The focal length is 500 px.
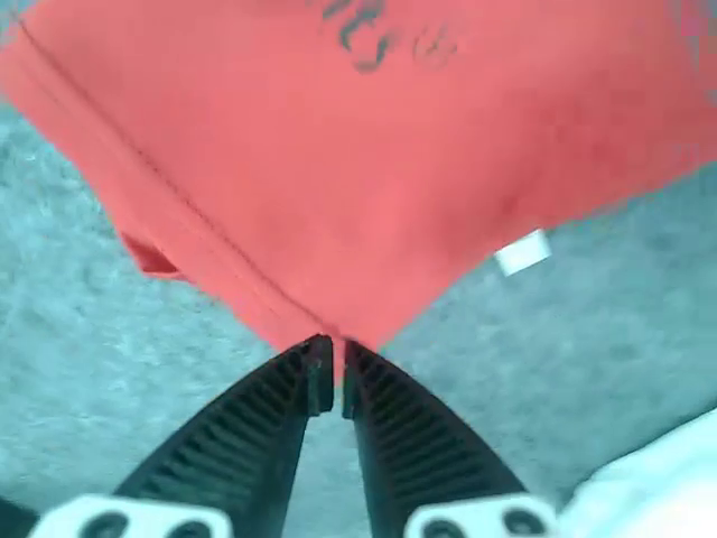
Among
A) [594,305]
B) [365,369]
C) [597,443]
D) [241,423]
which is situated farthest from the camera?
[597,443]

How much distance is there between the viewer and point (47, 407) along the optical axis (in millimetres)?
233

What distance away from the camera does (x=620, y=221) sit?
7.06 inches

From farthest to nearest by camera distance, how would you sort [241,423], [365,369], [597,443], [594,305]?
[597,443] > [594,305] > [365,369] > [241,423]

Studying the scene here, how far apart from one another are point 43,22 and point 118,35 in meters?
0.024

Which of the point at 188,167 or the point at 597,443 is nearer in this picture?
the point at 188,167

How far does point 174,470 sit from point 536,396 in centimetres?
17.0

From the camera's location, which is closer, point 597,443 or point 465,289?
point 465,289

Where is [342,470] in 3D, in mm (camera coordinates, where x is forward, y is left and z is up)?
(245, 13, -97)

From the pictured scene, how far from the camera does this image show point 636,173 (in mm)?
169

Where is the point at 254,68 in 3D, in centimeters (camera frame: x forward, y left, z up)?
(15.0, 3.4, 5.9)

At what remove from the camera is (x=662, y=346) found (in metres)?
0.203

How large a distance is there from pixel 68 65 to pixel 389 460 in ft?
0.511

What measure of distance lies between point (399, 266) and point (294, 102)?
65mm

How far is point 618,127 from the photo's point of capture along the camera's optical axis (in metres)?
0.157

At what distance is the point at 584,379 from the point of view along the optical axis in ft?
0.697

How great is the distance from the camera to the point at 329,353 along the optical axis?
0.421ft

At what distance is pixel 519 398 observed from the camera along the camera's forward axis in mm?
219

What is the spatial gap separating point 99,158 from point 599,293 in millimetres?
188

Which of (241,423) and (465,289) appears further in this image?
(465,289)

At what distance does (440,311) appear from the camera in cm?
20.0

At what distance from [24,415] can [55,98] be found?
155 mm

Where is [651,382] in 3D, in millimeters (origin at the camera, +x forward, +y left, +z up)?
(212, -118, -47)
